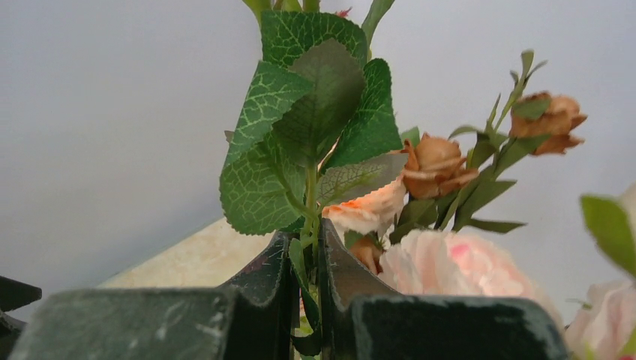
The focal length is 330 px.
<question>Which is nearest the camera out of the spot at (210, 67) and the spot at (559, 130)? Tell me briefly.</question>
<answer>The spot at (559, 130) is closer.</answer>
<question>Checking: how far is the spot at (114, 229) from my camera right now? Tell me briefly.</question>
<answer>0.617 meters.</answer>
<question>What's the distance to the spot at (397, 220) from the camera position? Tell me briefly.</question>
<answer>I'd say 0.207 meters.</answer>
